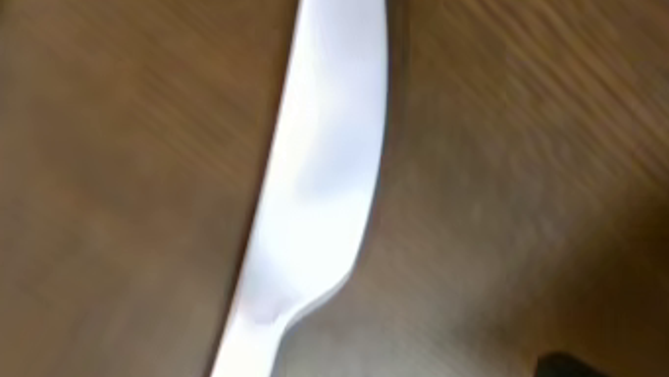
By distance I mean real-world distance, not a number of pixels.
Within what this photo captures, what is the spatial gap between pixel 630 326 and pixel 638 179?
0.035m

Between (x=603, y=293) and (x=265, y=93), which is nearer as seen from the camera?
(x=265, y=93)

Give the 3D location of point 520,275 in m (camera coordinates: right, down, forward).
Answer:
(0.039, 0.019, 0.143)

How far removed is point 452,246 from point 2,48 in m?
0.097

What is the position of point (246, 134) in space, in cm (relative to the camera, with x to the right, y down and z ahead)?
(-1.7, -1.1, 12.3)

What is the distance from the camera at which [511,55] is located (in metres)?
0.126

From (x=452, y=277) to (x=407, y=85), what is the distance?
0.043 metres

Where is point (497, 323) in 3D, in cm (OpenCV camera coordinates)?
(3.5, 2.9, 14.6)

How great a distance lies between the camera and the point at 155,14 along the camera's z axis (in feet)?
0.369

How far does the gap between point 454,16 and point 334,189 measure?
4.0 cm

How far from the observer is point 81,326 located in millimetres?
132

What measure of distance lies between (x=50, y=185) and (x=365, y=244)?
0.065 metres

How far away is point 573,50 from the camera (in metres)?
0.127

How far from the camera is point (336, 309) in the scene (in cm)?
13.9

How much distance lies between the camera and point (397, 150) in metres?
0.129

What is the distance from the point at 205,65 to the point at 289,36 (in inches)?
0.66

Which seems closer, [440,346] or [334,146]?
[334,146]

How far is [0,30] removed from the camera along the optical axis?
0.109 meters

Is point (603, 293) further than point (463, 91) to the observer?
Yes

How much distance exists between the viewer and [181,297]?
13.3cm

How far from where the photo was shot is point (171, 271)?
13.1cm
